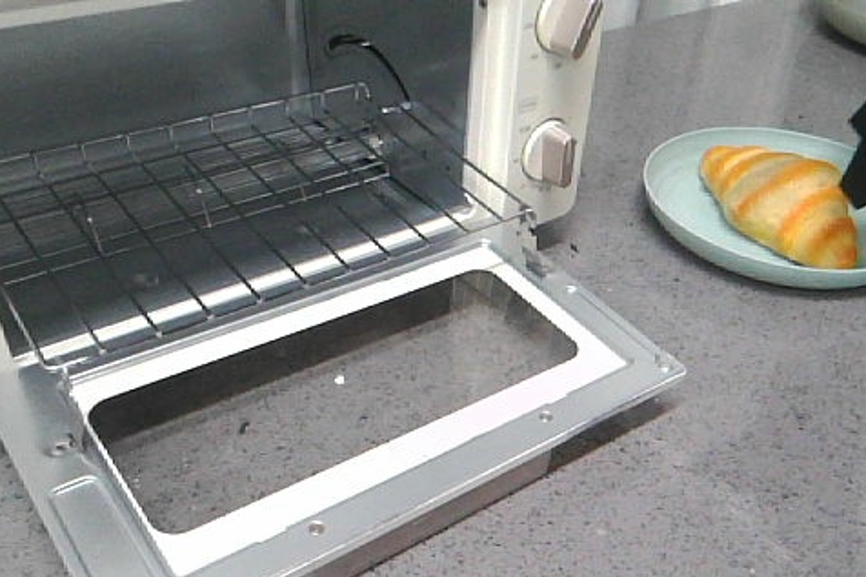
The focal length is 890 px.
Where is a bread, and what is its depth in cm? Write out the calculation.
Location: (781, 199)
Endpoints: (709, 189), (851, 221)
Apparent size = √((851 − 709)² + (221 − 189)²) = 146 px
Physical size ≈ 10.1 cm
Depth = focal length × physical size / apparent size = 890 × 10.1 / 146 = 61.6 cm
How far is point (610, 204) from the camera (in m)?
0.629
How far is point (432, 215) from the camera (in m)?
0.521
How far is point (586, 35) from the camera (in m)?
0.468
